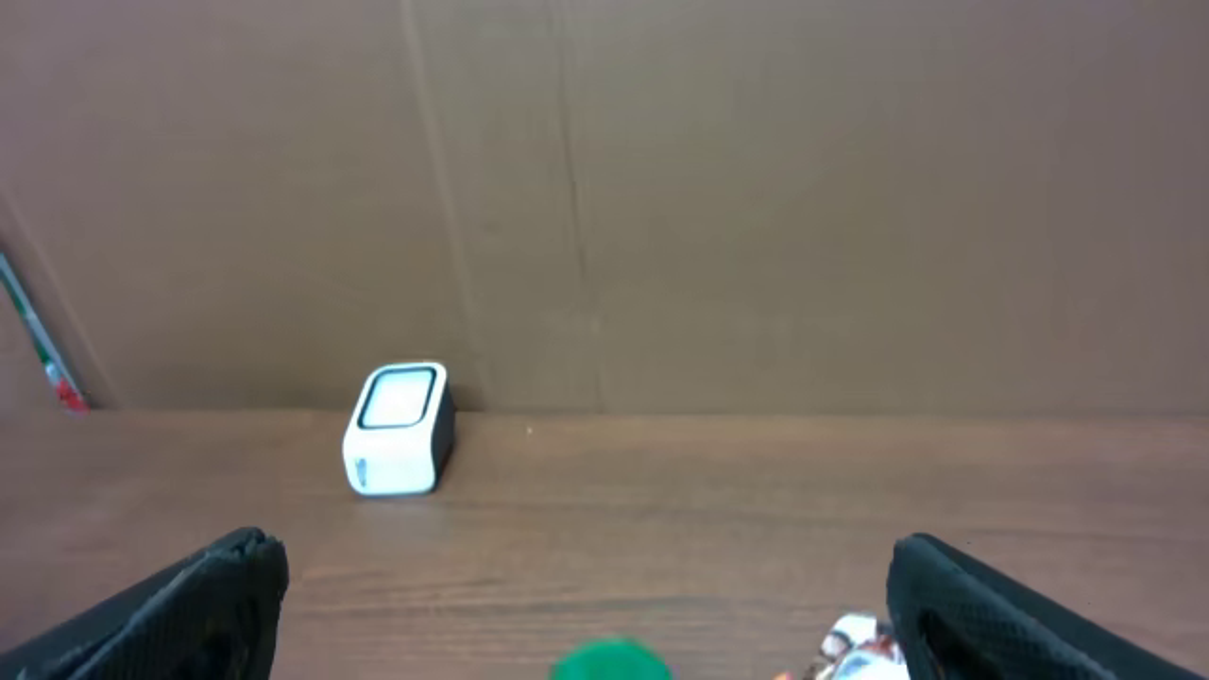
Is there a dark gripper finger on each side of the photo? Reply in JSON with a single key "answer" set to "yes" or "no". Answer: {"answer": "yes"}
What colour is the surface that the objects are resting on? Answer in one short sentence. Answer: The surface is brown.
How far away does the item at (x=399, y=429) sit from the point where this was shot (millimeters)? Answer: Approx. 603 mm.
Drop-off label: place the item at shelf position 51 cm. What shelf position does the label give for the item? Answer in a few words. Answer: 51 cm
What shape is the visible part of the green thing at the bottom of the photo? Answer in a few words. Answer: Rounded, like a dome
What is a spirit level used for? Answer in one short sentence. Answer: A spirit level is used to check whether a surface is perfectly horizontal or vertical.
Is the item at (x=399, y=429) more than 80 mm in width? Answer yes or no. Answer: Yes.
